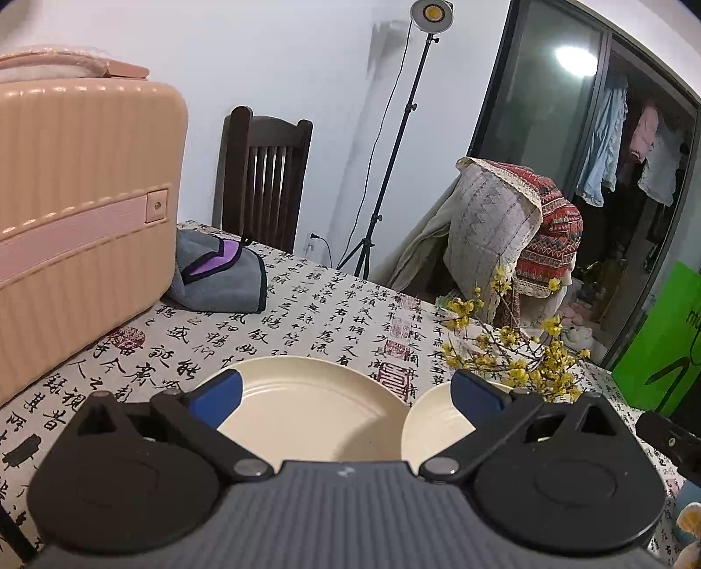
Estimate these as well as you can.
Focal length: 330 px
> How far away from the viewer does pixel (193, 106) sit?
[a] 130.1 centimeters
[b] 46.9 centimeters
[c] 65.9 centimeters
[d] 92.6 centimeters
b
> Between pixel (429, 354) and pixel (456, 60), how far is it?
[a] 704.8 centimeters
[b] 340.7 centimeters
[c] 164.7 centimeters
c
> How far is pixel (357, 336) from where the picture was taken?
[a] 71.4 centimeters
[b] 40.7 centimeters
b
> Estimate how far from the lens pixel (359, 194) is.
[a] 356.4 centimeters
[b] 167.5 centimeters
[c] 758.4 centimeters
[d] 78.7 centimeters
b
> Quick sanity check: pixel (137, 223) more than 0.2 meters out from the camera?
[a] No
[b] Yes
b
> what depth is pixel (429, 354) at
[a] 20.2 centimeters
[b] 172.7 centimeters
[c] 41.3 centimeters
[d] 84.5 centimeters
c
